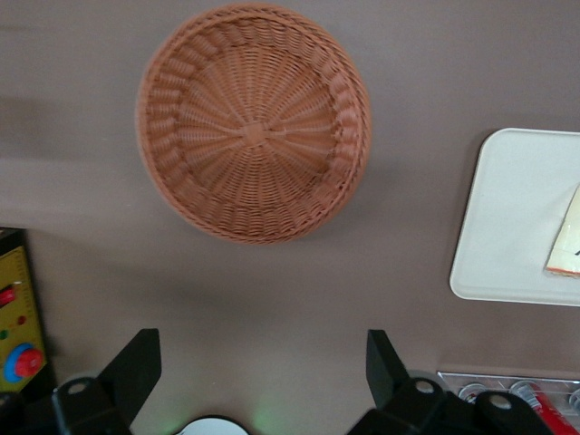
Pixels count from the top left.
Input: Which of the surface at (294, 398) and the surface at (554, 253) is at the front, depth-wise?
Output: Between the surface at (294, 398) and the surface at (554, 253), the lens is nearest to the surface at (554, 253).
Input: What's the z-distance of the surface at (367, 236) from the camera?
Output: Relative to the camera, the surface at (367, 236) sits at a depth of 53.8 centimeters.
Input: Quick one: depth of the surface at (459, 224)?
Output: In this image, the depth of the surface at (459, 224) is roughly 52.6 centimeters.
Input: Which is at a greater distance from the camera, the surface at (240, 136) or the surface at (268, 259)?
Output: Between the surface at (240, 136) and the surface at (268, 259), the object deeper in the scene is the surface at (268, 259).
